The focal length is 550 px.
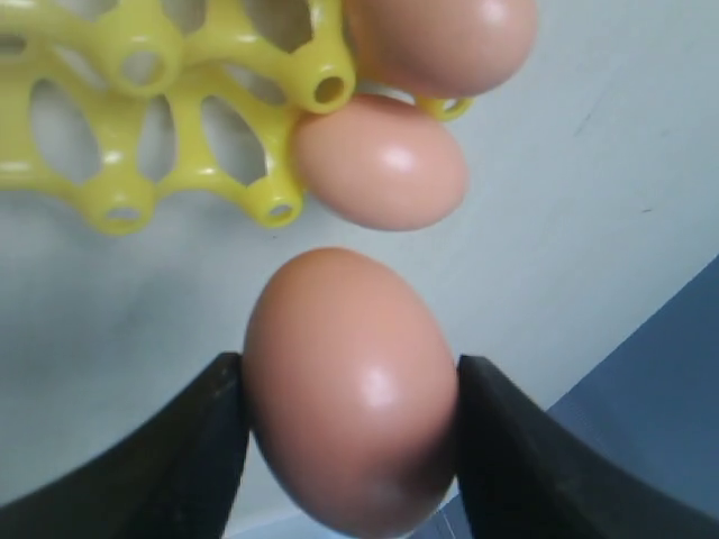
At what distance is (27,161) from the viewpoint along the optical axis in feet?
0.491

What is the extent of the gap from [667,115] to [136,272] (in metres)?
0.295

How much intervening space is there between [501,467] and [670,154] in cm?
32.6

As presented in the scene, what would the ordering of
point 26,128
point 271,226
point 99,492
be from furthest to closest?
point 271,226 → point 26,128 → point 99,492

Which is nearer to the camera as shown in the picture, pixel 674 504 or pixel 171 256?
pixel 674 504

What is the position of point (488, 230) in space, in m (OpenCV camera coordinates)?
(0.078, -0.009, 0.333)

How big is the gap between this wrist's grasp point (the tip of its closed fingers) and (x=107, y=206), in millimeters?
86

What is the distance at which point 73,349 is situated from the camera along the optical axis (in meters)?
0.265

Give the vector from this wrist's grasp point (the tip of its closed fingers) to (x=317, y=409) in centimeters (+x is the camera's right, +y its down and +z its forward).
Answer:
(-0.6, -0.4, -2.4)

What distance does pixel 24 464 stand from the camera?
32.4cm

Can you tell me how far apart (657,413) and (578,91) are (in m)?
0.502

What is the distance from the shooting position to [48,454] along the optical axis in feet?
1.071

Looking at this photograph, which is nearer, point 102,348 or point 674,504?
point 674,504

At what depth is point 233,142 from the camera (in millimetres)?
213

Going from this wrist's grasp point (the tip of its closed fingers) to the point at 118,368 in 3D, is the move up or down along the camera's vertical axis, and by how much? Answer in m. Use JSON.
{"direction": "down", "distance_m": 0.032}

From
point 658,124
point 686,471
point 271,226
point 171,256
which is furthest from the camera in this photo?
point 686,471

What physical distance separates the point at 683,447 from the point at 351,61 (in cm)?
64.5

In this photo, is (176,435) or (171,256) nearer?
(176,435)

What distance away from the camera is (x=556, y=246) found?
1.259 feet

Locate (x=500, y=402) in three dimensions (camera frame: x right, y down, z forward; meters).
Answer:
(0.024, 0.027, 0.095)

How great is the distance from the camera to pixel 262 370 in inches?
4.07

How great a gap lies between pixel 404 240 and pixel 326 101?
0.517ft

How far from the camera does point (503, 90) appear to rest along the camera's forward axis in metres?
0.249

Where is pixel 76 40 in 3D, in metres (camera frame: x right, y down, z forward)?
(-0.061, -0.045, 0.122)

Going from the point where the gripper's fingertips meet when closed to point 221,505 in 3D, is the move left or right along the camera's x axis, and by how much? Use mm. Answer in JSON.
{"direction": "left", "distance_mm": 24}

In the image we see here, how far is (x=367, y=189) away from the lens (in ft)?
0.546

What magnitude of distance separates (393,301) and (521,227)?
25.6 cm
